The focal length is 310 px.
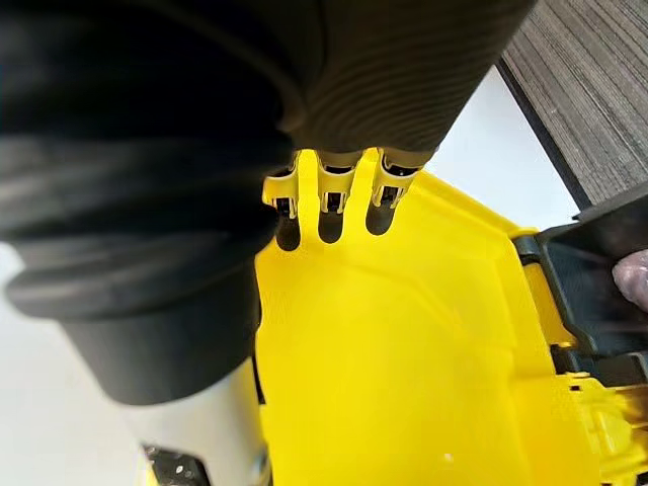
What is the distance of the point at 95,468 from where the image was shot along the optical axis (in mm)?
165

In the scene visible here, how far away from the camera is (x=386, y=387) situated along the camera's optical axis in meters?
0.240

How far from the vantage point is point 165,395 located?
6.1 cm

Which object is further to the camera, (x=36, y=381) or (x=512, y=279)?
(x=512, y=279)

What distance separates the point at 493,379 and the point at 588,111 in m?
0.670

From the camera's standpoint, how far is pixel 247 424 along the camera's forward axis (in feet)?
0.253

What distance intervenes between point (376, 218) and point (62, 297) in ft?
0.462

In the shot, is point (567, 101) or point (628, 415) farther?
point (567, 101)

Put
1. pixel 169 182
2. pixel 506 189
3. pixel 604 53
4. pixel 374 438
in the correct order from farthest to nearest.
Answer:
1. pixel 604 53
2. pixel 506 189
3. pixel 374 438
4. pixel 169 182

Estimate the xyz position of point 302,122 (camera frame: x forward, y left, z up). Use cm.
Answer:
(6.6, 0.3, 2.9)

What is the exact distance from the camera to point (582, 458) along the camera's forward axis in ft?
0.777

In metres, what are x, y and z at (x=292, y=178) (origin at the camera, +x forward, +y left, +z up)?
(0.135, 0.010, 0.033)

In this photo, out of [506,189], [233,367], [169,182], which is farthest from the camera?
[506,189]

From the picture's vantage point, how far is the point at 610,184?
58.2cm

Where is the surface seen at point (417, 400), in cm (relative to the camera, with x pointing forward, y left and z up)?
(24.8, -8.3, -11.8)

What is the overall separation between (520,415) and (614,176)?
56.9cm

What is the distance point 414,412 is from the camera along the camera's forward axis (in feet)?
0.795

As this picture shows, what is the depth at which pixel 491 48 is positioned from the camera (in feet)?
0.192

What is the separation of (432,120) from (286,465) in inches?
7.99

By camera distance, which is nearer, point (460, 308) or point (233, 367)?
point (233, 367)

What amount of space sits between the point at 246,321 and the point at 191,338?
0.013 metres

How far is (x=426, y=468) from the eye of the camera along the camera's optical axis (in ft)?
0.739

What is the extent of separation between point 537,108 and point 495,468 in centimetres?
80.2
